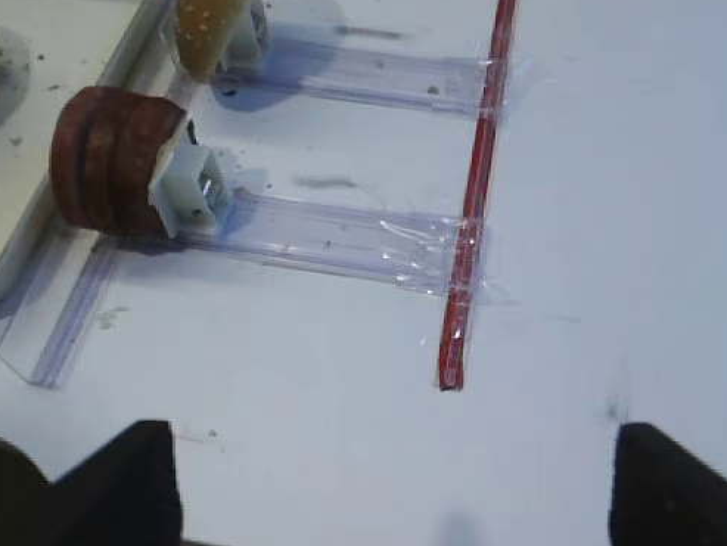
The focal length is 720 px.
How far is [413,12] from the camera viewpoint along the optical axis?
42.8cm

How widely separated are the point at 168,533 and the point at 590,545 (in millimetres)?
201

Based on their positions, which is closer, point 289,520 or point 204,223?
point 289,520

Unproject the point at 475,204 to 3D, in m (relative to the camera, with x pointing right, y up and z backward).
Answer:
(0.055, 0.034, -0.353)

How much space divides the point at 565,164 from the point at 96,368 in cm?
24.3

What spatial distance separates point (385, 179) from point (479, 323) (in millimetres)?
93

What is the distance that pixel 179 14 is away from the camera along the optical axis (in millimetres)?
345

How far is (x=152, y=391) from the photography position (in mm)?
308

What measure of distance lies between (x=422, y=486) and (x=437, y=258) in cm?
10.7

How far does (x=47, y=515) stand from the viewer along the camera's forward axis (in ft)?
0.287

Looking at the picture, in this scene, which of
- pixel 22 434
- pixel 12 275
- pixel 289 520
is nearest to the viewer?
pixel 289 520

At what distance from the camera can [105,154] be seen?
0.302 meters

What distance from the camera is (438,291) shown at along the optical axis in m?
0.328

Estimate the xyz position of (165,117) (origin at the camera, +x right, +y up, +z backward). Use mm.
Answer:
(-85, 67, -316)

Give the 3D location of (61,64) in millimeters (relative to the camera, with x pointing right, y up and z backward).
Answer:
(-166, 115, -409)

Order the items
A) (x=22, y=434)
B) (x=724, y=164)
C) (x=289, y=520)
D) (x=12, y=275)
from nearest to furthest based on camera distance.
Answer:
(x=289, y=520) < (x=22, y=434) < (x=12, y=275) < (x=724, y=164)

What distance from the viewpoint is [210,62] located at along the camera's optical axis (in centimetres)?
34.9

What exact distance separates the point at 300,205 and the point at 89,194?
0.096m

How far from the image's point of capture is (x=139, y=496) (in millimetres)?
103

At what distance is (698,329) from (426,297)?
0.120 metres

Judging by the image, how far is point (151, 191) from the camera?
0.996 ft

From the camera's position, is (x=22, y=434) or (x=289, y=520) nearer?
(x=289, y=520)
